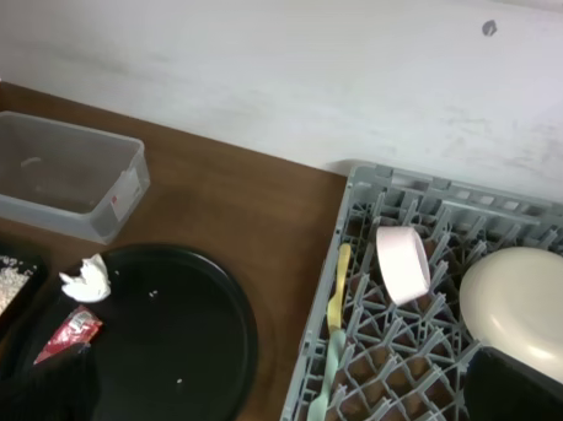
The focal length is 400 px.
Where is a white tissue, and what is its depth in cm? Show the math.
Location: (85, 287)
Opposite edges: (65, 293), (107, 272)
Apparent size = √((107 - 65)² + (293 - 272)²) = 47 px
True size ≈ 7.4 cm
Depth = focal length × true size / apparent size = 400 × 7.4 / 47 = 63.0 cm
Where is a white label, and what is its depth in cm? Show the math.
Location: (129, 189)
Opposite edges: (115, 216), (136, 173)
Apparent size = √((136 - 115)² + (216 - 173)²) = 48 px
True size ≈ 8.5 cm
Depth = focal length × true size / apparent size = 400 × 8.5 / 48 = 70.8 cm
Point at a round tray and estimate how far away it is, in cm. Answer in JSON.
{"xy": [176, 339], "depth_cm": 59.7}
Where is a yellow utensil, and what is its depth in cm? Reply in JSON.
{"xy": [344, 252], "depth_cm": 65.4}
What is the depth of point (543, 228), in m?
0.67
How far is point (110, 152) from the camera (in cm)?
76.6
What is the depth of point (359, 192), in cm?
72.9
